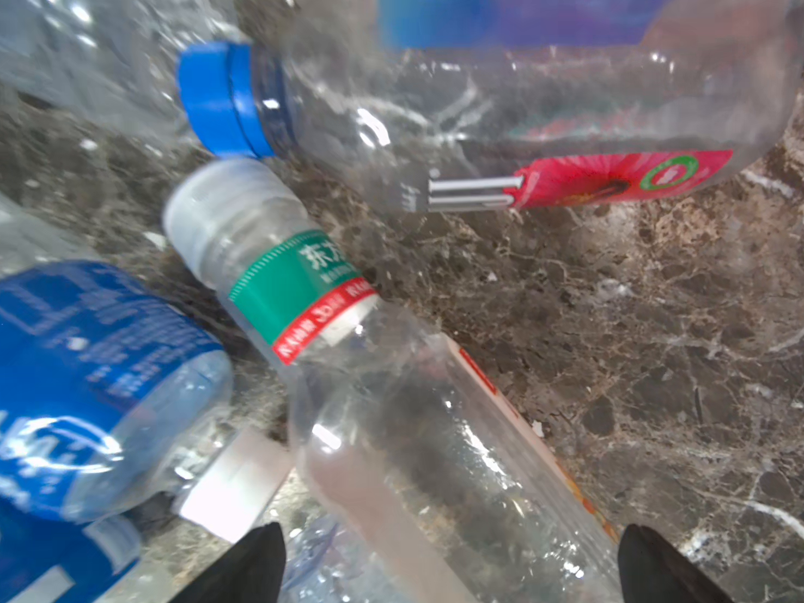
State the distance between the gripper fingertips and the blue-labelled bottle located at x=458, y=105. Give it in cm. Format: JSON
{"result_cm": 10.9}
